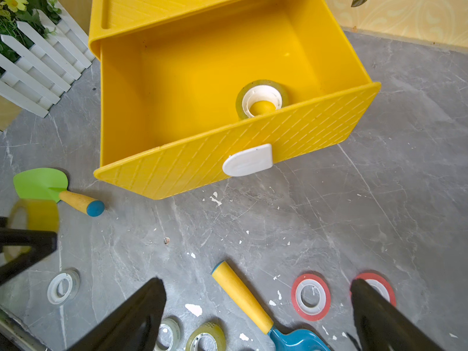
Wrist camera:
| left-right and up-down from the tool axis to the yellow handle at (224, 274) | 4cm to the left and 14cm down |
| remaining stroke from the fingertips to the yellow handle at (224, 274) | 12cm |
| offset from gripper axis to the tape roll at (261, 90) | 1cm to the right and 7cm up |
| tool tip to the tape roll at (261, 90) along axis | 14cm |
